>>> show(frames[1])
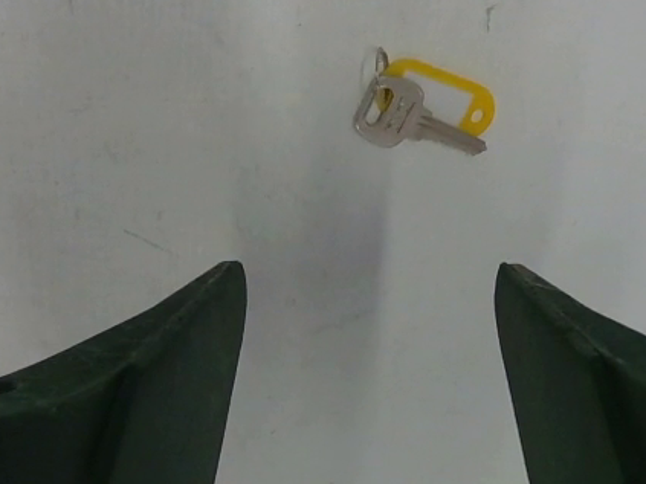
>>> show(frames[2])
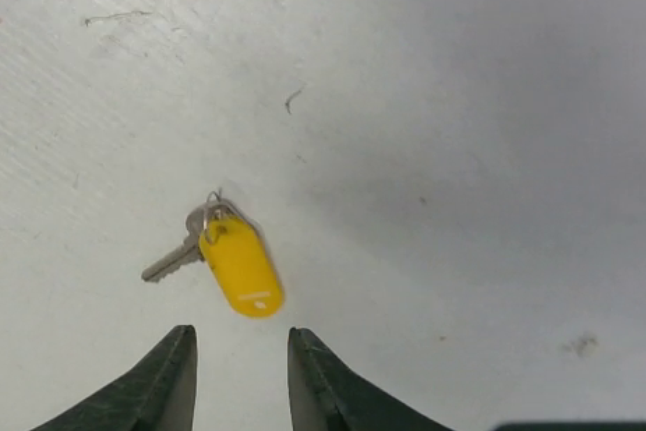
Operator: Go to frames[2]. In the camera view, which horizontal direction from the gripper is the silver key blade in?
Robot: Left.
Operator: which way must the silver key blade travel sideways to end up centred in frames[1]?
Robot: Left.
